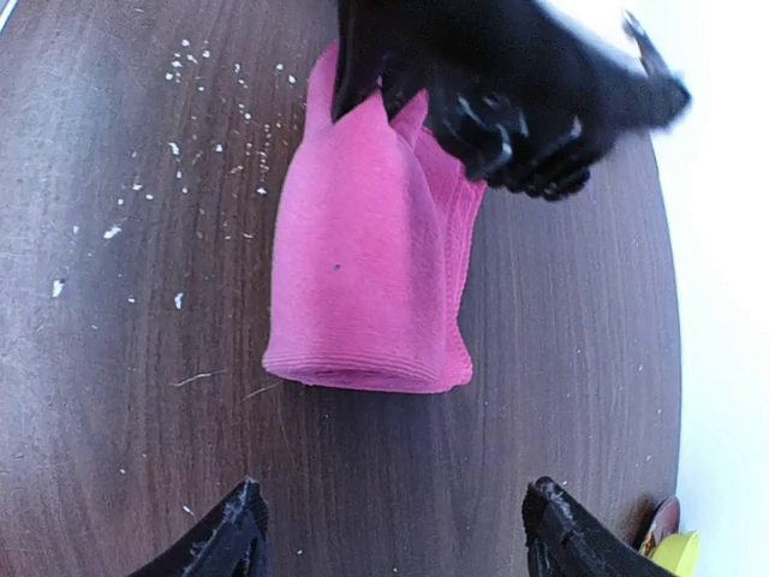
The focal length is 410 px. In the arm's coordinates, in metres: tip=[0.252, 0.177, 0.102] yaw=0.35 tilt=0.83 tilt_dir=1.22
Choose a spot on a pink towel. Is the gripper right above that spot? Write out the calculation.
Pink towel: pixel (362, 253)
Spot straight below the gripper: (276, 442)
Error right in the picture ≈ 0.007 m
Error up in the picture ≈ 0.071 m
Picture right, in the arm's axes = (cos(yaw), sin(yaw)) = (cos(0.35), sin(0.35)) = (0.939, 0.343)
Picture up, in the arm's axes = (-sin(yaw), cos(yaw)) = (-0.343, 0.939)
Move = error right × picture right + error up × picture up = 0.007 × (0.939, 0.343) + 0.071 × (-0.343, 0.939) = (-0.018, 0.069) m
Goal = tip + move = (0.252, 0.177) + (-0.018, 0.069) = (0.234, 0.246) m
Length of the move = √((-0.018)² + 0.069²) = 0.071 m
Lined up (within 0.02 m)? 0.071 ≥ 0.02, so no
